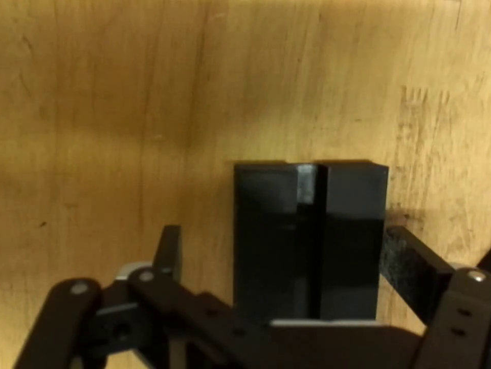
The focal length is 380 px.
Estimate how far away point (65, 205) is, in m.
0.17
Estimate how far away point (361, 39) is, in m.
0.16
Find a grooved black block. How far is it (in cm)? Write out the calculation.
Pixel: (309, 211)
Endpoints: (234, 241), (381, 241)
Apparent size = 381 - 234 = 147 px
True size ≈ 6.2 cm
Depth = focal length · true size / apparent size = 380 · 6.2 / 147 = 16.0 cm
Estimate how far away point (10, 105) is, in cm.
15.8
